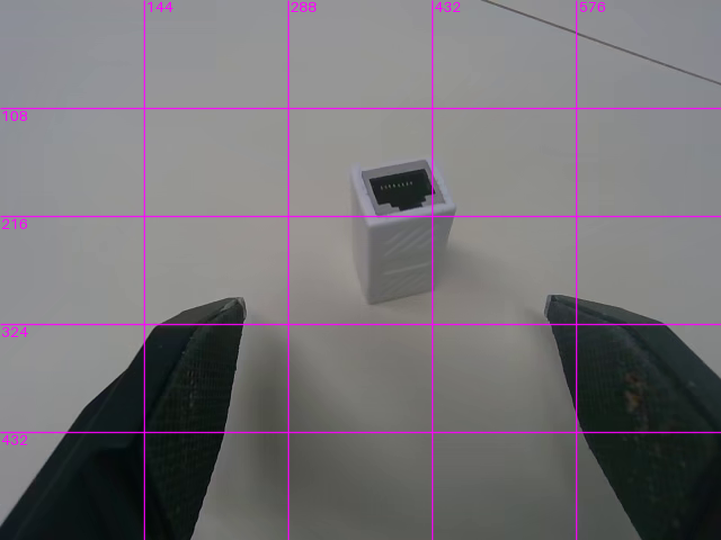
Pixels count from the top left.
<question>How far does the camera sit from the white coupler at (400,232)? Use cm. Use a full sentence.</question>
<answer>The distance from the camera to the white coupler at (400,232) comes out to 10.0 cm.</answer>
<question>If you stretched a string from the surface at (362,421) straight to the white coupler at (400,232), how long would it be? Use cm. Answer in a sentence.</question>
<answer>The segment joining the surface at (362,421) and the white coupler at (400,232) has a length of 4.7 cm.</answer>
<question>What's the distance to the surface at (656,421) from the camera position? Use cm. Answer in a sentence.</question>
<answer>The surface at (656,421) lies at roughly 6.4 cm from the camera.</answer>
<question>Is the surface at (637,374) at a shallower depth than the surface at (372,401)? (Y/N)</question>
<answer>Y</answer>
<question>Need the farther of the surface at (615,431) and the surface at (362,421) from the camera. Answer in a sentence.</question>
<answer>Of the two, the surface at (615,431) and the surface at (362,421), the farther is the surface at (362,421).</answer>
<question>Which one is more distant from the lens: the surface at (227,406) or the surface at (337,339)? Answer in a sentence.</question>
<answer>Of the surface at (227,406) and the surface at (337,339), the more distant from the viewpoint is the surface at (337,339).</answer>
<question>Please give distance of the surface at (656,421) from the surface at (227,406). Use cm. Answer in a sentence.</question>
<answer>The surface at (656,421) and the surface at (227,406) are 7.4 cm apart.</answer>
